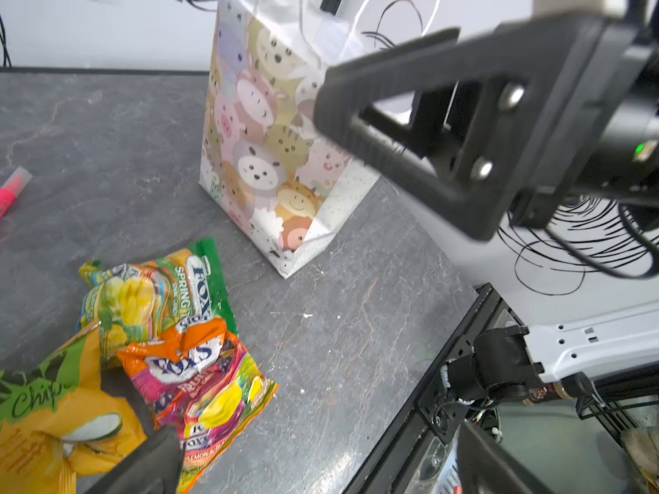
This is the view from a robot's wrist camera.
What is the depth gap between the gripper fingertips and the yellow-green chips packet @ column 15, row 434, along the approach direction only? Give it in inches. That'd be 2.7 inches.
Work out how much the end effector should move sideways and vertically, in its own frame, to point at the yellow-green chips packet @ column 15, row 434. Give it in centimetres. Move the gripper 20.9 centimetres to the left and 9.9 centimetres down.
